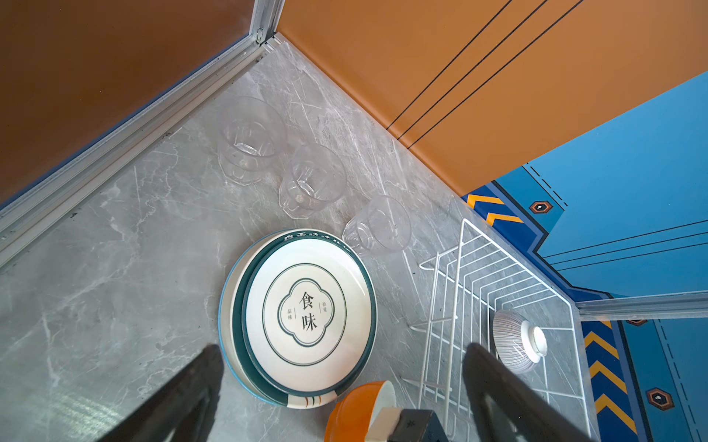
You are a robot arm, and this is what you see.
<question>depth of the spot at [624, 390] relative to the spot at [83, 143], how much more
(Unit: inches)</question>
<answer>roughly 15.3 inches</answer>
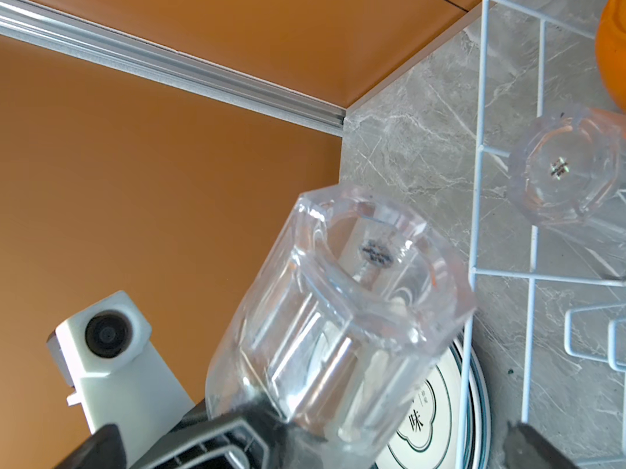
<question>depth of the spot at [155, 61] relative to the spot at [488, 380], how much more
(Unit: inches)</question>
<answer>roughly 11.2 inches</answer>
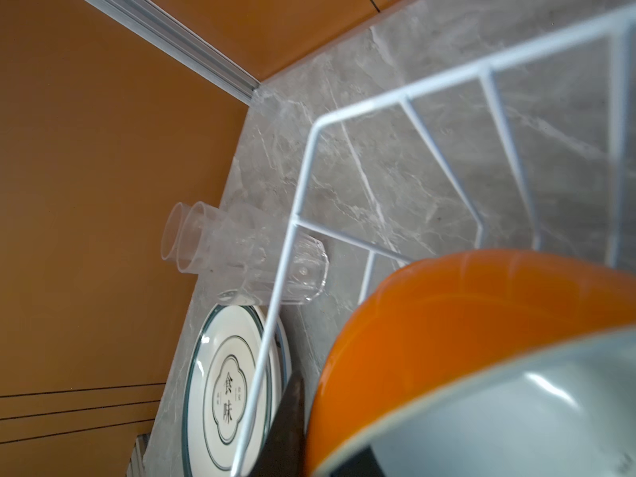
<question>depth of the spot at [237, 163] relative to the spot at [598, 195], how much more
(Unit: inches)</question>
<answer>roughly 14.8 inches</answer>
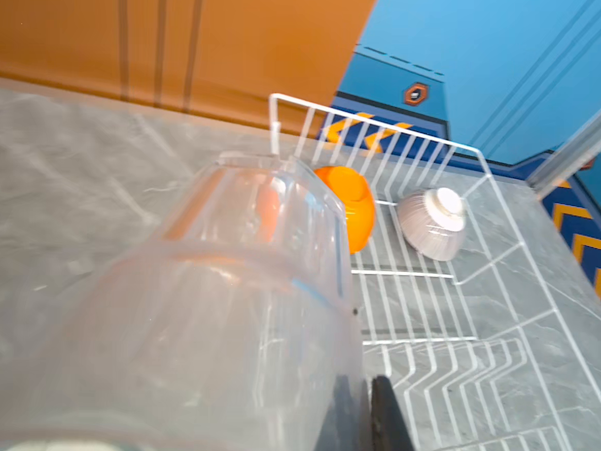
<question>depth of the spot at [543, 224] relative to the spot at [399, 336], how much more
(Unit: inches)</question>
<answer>roughly 9.7 inches</answer>
